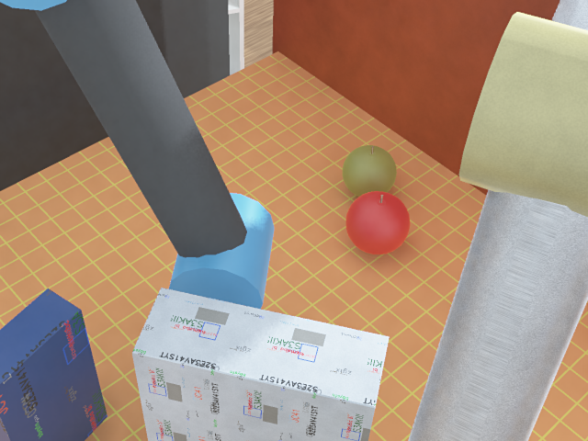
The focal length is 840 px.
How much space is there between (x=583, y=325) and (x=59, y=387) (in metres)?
0.526

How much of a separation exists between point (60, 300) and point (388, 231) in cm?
36.2

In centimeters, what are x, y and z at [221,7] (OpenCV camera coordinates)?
(-10.7, -31.4, 123.7)

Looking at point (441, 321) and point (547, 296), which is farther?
point (441, 321)

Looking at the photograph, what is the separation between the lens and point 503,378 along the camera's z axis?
1.189 ft

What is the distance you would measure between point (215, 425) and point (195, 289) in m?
0.107

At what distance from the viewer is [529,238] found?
0.329 metres

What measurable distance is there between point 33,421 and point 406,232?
0.425m

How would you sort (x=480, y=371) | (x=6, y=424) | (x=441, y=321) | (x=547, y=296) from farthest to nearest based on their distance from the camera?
(x=441, y=321) → (x=6, y=424) → (x=480, y=371) → (x=547, y=296)

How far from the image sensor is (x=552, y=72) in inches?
11.83

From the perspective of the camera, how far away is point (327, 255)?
0.918 metres

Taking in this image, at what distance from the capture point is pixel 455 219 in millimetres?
963

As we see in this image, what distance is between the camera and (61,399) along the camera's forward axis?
0.688 metres

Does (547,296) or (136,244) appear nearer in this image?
(547,296)

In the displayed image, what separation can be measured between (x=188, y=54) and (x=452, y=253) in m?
0.540

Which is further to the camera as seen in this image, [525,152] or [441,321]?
[441,321]

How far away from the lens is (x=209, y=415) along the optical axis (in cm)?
60.2

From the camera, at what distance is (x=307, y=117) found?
107.7cm

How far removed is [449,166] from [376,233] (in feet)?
0.621

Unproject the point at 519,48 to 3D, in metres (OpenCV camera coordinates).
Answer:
(0.082, -0.063, 0.305)

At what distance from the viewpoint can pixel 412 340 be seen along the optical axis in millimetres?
845

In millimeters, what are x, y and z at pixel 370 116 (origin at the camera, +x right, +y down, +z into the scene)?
(99, -135, 1083)

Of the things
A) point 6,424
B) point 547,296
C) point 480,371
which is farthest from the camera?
point 6,424
